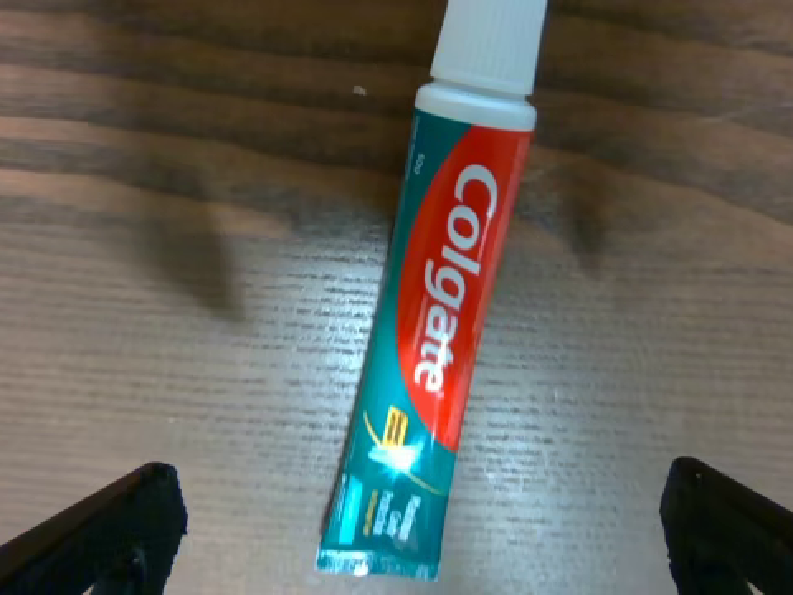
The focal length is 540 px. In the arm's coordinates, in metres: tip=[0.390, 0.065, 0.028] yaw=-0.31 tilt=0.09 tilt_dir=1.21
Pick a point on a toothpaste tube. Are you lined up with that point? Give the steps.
Toothpaste tube: pixel (476, 116)
Where the gripper would land: (403, 422)
Error right in the picture ≈ 0.011 m
Error up in the picture ≈ 0.062 m
Picture right, in the arm's axes = (cos(yaw), sin(yaw)) = (cos(-0.31), sin(-0.31)) = (0.952, -0.305)
Picture up, in the arm's axes = (-sin(yaw), cos(yaw)) = (0.305, 0.952)
Move = error right × picture right + error up × picture up = 0.011 × (0.952, -0.305) + 0.062 × (0.305, 0.952) = (0.029, 0.056) m
Target = tip + move = (0.390, 0.065) + (0.029, 0.056) = (0.419, 0.121) m
Distance to move = √(0.029² + 0.056²) = 0.063 m
Lined up (within 0.02 m)? 0.063 ≥ 0.02, so no
